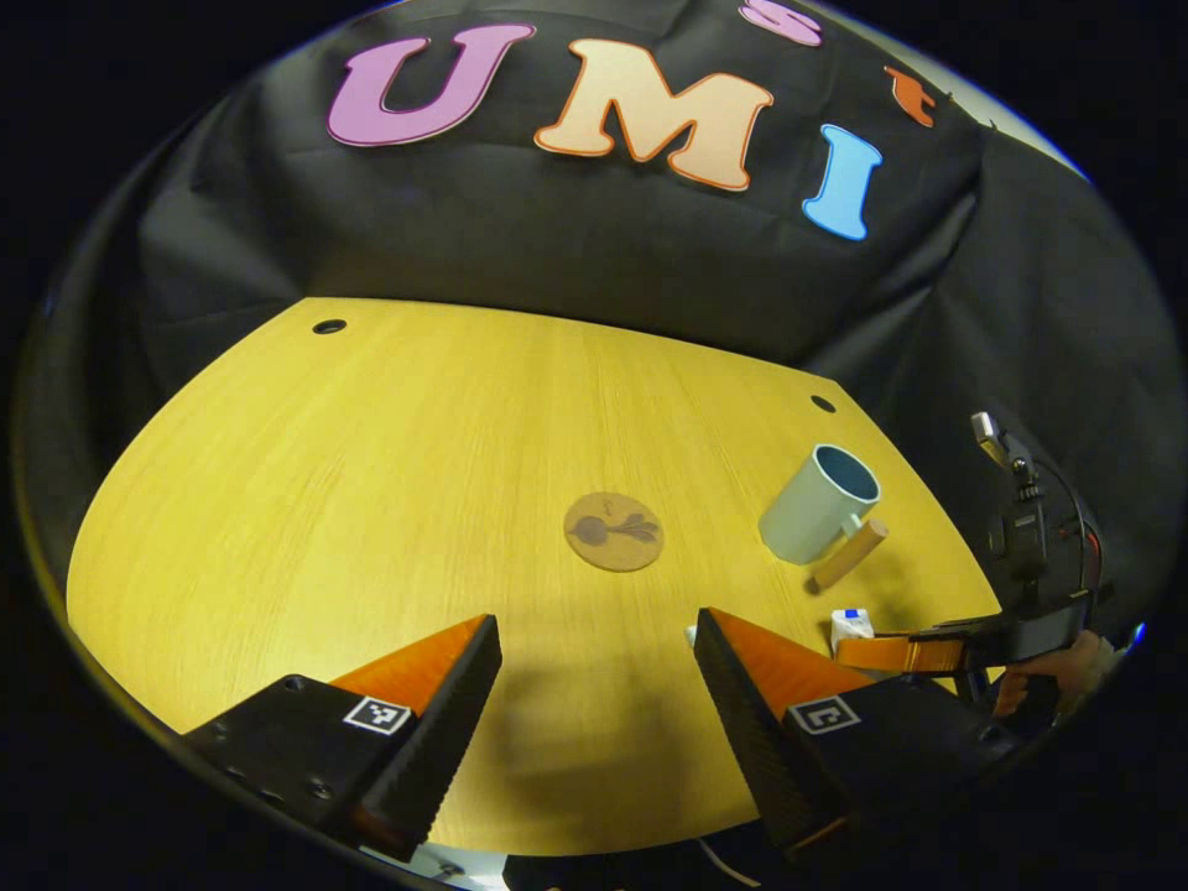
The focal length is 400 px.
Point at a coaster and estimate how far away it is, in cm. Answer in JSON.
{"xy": [610, 524], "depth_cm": 32.2}
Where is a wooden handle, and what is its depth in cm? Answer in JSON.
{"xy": [875, 530], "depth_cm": 24.2}
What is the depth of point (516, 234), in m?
0.51
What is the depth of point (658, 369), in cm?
59.2
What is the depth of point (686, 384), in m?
0.58
